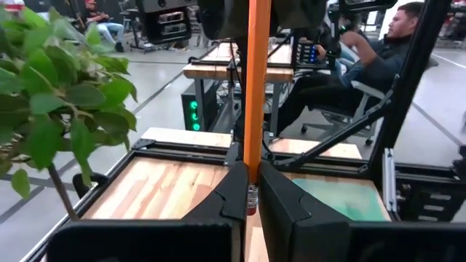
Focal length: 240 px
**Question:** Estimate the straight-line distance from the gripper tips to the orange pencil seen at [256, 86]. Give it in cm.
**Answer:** 4.1 cm

